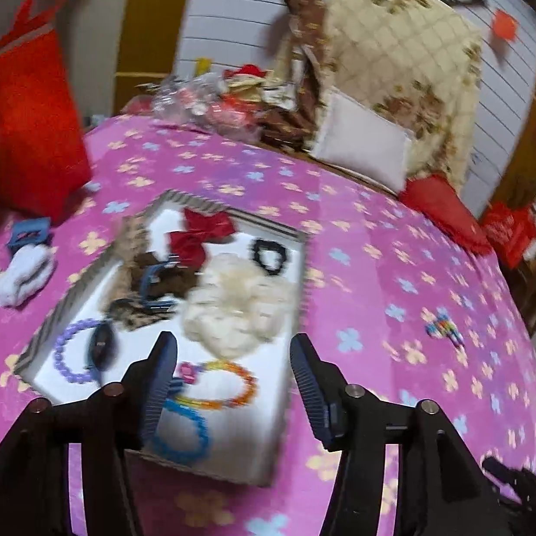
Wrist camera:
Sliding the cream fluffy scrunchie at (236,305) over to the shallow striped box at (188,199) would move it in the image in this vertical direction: up.
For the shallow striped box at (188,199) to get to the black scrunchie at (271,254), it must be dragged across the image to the right.
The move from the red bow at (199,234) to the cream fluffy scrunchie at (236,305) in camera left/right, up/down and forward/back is 4.7 centimeters to the right, 8.4 centimeters down and 8.7 centimeters back.
